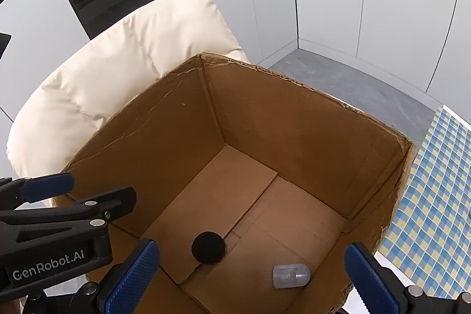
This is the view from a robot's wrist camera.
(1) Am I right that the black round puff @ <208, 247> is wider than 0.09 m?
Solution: No
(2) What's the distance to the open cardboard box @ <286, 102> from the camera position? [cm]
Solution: 25 cm
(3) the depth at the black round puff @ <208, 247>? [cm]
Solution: 34 cm
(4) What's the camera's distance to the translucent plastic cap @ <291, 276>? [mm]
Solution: 303 mm
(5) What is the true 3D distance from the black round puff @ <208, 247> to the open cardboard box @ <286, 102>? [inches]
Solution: 10 in
